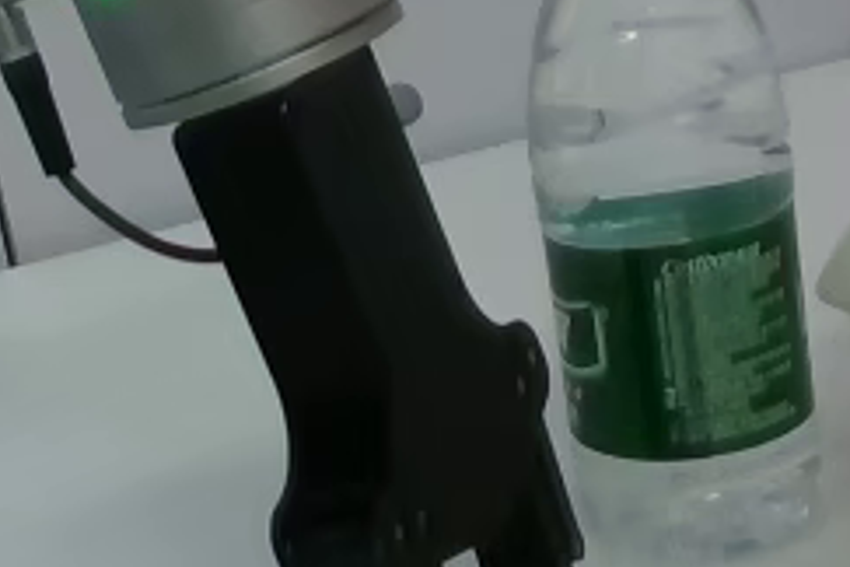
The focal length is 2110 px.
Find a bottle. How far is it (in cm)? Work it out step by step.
Location: (659, 113)
Endpoints: (540, 197), (793, 163)
Size in pixels = sqrt((793 - 540)^2 + (197 - 163)^2) = 255 px
Actual size: about 5.8 cm
Depth = focal length * actual size / size in pixels = 2110 * 5.8 / 255 = 48.0 cm
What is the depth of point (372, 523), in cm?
37.8
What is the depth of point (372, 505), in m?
0.379
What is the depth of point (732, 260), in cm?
48.4
